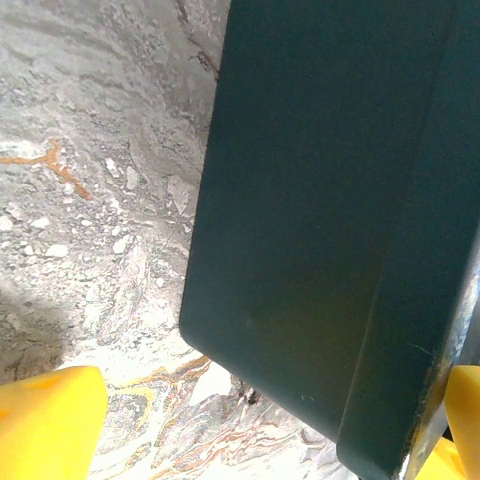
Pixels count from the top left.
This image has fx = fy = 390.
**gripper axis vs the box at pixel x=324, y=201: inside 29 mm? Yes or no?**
no

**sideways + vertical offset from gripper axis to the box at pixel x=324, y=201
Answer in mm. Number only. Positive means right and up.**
[10, 44]

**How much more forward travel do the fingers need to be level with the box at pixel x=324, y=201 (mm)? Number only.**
9

